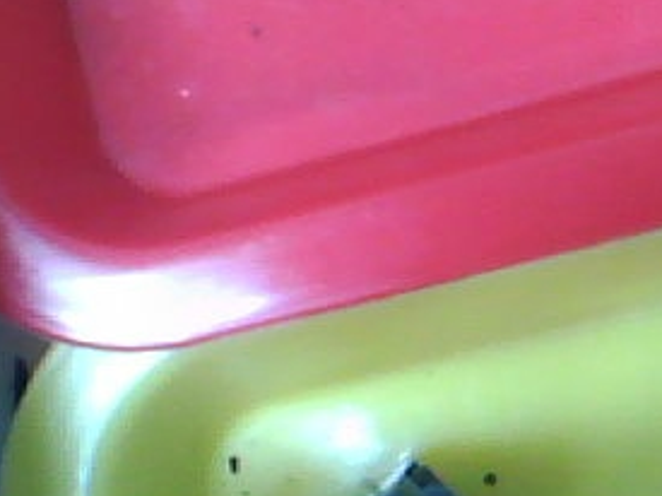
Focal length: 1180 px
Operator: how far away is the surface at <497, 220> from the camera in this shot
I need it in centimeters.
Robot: 15.3 cm
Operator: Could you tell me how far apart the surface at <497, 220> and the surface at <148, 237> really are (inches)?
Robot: 1.8 in
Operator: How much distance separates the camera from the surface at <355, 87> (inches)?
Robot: 7.3 in
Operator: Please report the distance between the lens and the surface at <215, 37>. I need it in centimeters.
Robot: 18.9 cm
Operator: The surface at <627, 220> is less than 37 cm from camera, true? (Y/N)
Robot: Y
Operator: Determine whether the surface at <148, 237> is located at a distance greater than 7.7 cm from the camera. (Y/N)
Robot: Y
